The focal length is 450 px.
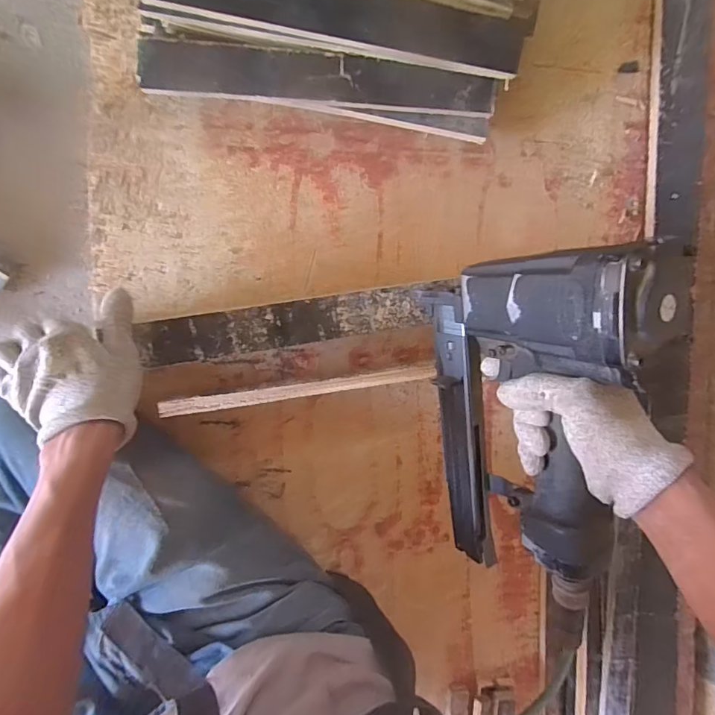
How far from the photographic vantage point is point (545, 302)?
30.9cm

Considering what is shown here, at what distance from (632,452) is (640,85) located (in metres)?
0.517

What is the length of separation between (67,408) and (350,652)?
13.01 inches

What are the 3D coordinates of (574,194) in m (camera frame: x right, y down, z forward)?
(0.271, -0.205, 0.574)

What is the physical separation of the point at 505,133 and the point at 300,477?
485mm

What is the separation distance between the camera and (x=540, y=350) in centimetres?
34.3

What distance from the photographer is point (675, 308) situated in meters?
0.277

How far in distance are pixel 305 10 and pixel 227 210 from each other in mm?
207

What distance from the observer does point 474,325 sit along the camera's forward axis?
1.239 feet

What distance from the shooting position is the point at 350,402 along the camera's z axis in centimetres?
55.0

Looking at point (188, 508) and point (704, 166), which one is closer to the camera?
point (188, 508)

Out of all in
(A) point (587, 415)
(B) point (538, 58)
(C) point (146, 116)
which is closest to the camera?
(A) point (587, 415)

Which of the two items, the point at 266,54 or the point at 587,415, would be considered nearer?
the point at 587,415

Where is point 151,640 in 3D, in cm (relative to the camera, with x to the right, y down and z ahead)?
(-19.2, 26.2, 41.6)

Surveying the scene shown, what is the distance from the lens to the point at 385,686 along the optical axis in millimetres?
418

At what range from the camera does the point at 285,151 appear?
1.653 feet

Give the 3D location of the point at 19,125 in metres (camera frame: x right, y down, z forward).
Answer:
(-0.792, -0.544, 1.002)

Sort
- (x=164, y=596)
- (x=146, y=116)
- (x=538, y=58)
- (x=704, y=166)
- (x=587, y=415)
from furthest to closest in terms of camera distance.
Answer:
(x=704, y=166) > (x=538, y=58) > (x=146, y=116) > (x=164, y=596) > (x=587, y=415)

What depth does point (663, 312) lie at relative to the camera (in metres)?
0.277

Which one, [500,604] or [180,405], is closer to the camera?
[180,405]

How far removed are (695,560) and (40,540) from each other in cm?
44.2

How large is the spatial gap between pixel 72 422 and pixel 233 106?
1.206ft

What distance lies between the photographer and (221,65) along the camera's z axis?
1.449ft
